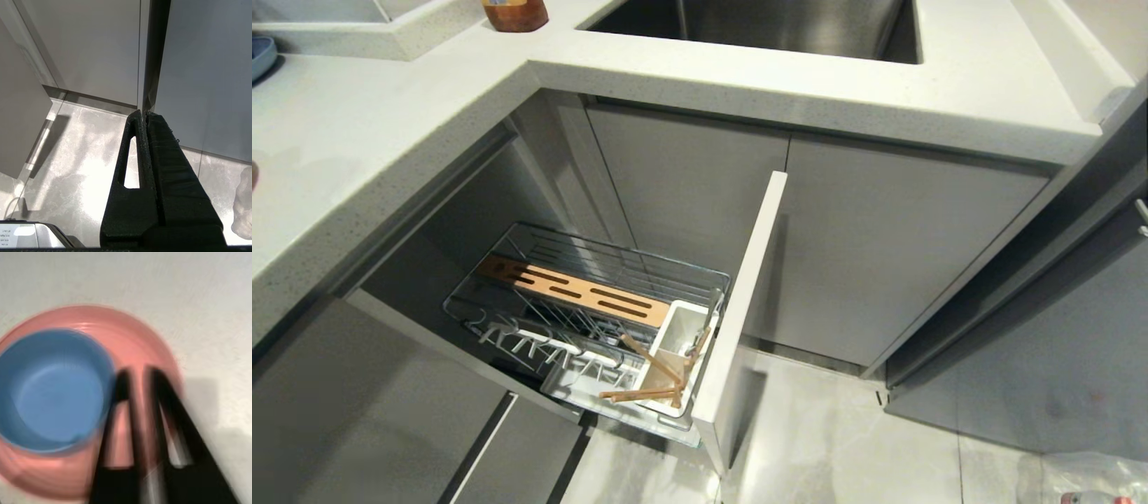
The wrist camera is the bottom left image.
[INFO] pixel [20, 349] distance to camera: 29.4 centimetres
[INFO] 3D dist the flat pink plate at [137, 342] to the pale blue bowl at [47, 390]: 11.0 centimetres
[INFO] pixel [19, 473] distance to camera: 26.8 centimetres
